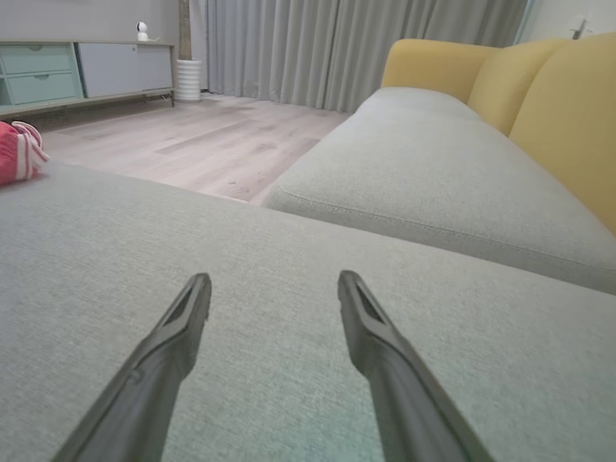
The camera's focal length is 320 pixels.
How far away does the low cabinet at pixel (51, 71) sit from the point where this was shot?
1706 mm
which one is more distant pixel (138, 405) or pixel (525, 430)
pixel (525, 430)
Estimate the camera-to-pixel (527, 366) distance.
187 mm
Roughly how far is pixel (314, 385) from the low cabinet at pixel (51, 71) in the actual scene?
2380 mm
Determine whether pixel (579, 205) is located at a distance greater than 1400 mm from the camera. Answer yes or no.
no
